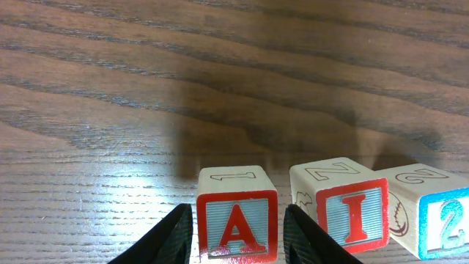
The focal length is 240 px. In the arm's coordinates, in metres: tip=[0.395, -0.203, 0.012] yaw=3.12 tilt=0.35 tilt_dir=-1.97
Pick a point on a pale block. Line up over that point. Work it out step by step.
Pale block: pixel (429, 191)
Spot straight below the gripper: (234, 216)
Gap right in the image ≈ 0.078 m
Gap up in the image ≈ 0.012 m
Image right, in the arm's axes = (cos(yaw), sin(yaw)) = (cos(3.12), sin(3.12)) = (-1.000, 0.022)
Image up, in the arm's axes = (-sin(yaw), cos(yaw)) = (-0.022, -1.000)
Move = gap right × image right + gap up × image up = 0.078 × (-1.000, 0.022) + 0.012 × (-0.022, -1.000) = (-0.078, -0.010) m
Target = tip + move = (0.395, -0.203) + (-0.078, -0.010) = (0.317, -0.213) m
Length of the move = √((-0.078)² + (-0.010)²) = 0.079 m
Lined up before the move (within 0.02 m)? 0.079 ≥ 0.02, so no
